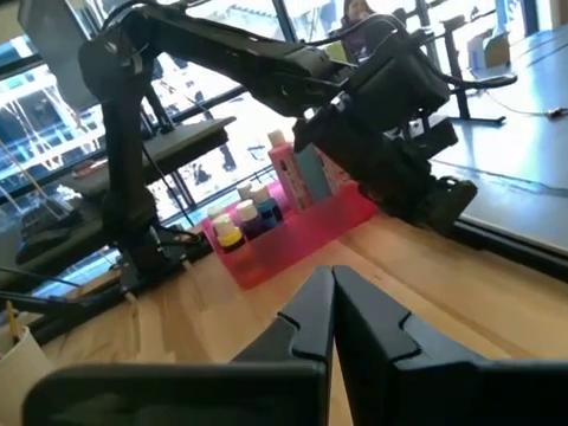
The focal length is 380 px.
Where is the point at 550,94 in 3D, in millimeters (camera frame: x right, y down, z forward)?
(2080, -928, 2874)

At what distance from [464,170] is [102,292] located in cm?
227.8

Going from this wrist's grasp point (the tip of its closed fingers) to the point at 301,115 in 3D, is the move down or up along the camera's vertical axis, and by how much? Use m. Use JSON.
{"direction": "up", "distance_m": 0.114}

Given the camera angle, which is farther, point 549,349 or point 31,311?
point 31,311

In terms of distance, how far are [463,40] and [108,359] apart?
4526mm

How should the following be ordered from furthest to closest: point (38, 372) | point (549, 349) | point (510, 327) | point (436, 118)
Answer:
point (38, 372) > point (436, 118) > point (510, 327) > point (549, 349)

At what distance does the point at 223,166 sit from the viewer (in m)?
3.546

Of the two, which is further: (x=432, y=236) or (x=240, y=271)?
(x=240, y=271)

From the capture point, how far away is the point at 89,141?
3.239 meters

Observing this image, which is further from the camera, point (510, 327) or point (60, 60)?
point (60, 60)

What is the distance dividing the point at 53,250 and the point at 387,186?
810mm

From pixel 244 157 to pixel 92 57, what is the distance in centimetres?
316.0

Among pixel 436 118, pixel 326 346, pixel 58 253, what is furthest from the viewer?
pixel 58 253

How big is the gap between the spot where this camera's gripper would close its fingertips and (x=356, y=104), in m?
0.277

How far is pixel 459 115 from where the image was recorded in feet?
10.508

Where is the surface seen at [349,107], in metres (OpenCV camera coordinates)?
(0.062, -0.099, 0.358)

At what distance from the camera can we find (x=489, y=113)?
298.9 centimetres

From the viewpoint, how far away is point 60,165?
3240mm

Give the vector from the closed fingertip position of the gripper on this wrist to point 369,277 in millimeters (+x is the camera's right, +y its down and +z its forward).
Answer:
(89, 60, 353)

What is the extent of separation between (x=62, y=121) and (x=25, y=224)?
2338mm

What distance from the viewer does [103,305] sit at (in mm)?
667

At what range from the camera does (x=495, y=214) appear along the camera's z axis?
1.870m

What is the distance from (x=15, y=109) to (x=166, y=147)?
2.682m

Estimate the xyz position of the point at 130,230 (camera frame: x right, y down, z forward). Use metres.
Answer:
(-0.249, 0.028, 0.638)

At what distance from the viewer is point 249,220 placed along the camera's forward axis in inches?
21.81

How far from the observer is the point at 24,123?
3.074 m

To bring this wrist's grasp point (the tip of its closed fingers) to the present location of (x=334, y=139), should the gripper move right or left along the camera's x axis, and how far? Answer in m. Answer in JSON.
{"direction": "right", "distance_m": 0.034}
